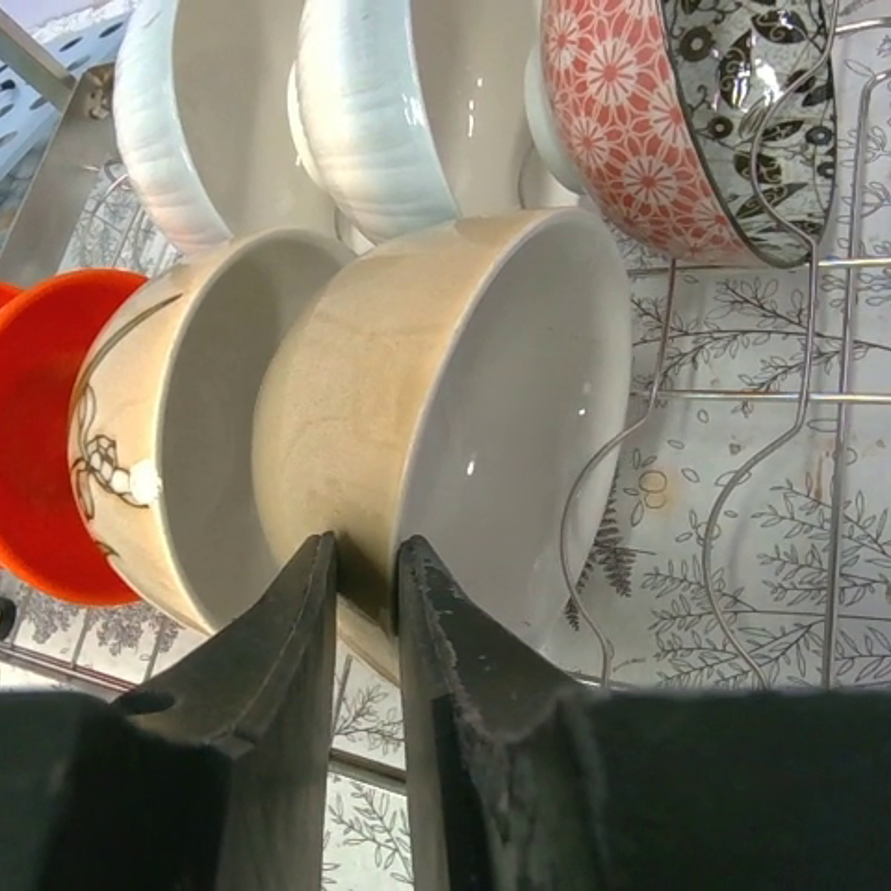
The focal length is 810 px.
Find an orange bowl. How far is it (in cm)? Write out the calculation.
Position in the image: (12, 388)
Edge pixels: (35, 587), (44, 283)
Size in the image = √((44 − 35)² + (587 − 283)²) = 304 px
Real size ≈ 9.4 cm
Distance = focal length × real size / size in the image = 810 × 9.4 / 304 = 25.0 cm
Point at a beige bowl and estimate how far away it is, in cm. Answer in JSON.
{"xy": [503, 333], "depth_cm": 19.2}
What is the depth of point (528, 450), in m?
0.21
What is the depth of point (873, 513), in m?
0.23
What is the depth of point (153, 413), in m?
0.17
